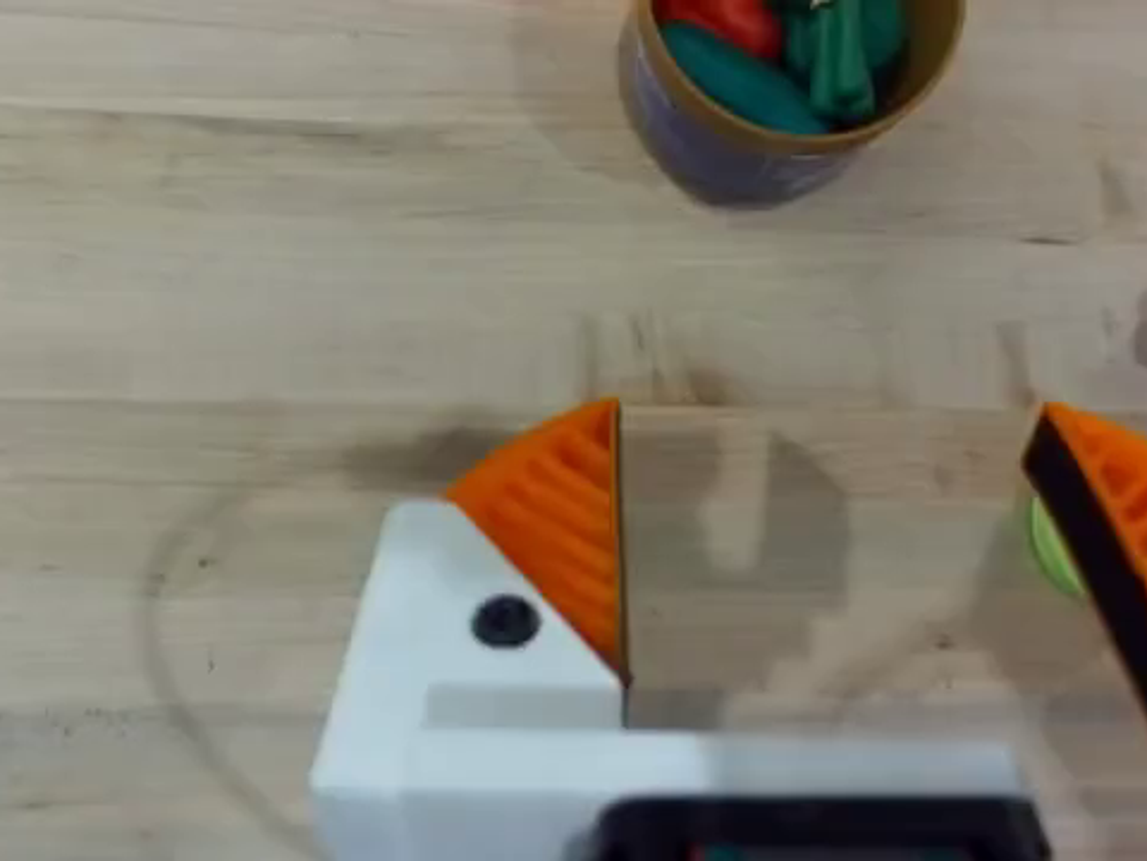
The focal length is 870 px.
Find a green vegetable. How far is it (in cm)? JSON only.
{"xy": [751, 77], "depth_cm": 36.9}
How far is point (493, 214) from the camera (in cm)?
43.0
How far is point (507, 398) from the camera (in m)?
0.43
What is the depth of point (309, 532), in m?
0.41
